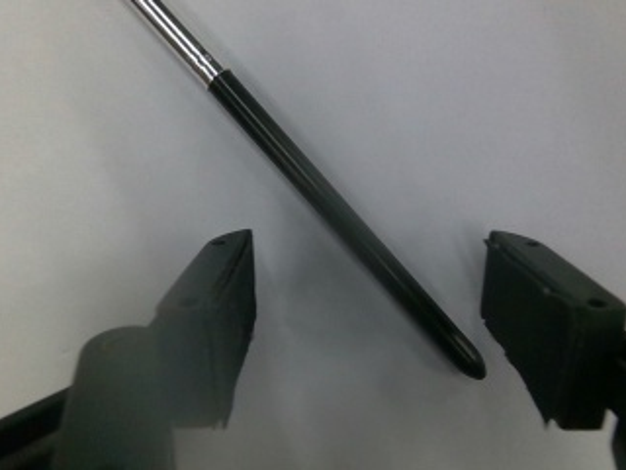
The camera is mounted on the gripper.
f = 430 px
Question: For this image, determine the depth of the pen at pixel <310, 181>. Give it in cm. Round it. Say it as you would aloud.
Answer: eleven centimetres

Question: How far does the spot at <220, 373> lie from the point of view of this shot? Give it in cm. Round it. Say it as you would aloud.
Answer: seven centimetres

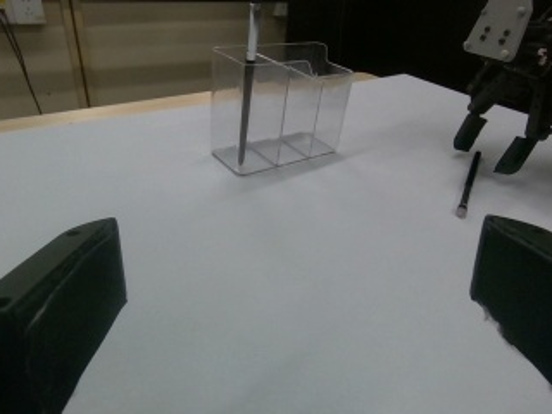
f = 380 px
Question: For this image, determine the depth of the pen at pixel <468, 181>. Give it in cm. Round it. Say it as you would aloud.
Answer: thirty-seven centimetres

Question: How far does the spot at <185, 318> lie from the point of view of this shot? Give it in cm. Round it. Say it as you would aloud.
Answer: twenty-one centimetres

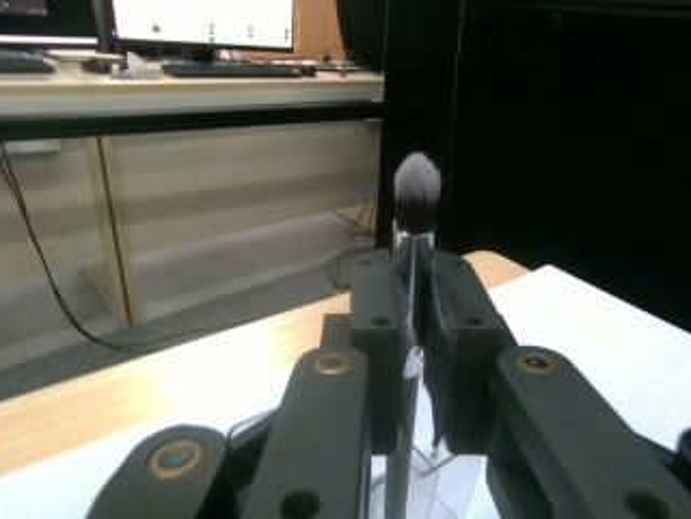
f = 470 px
Question: For this image, determine the depth of the spot at <204, 331>. Give it in cm. Round it. Say it as you would aloud.
Answer: one hundred fifty-four centimetres

Question: How far does the spot at <258, 340> lie from the point of view of this shot? Give it in cm. Round it. Say it as you would aloud.
Answer: forty-seven centimetres

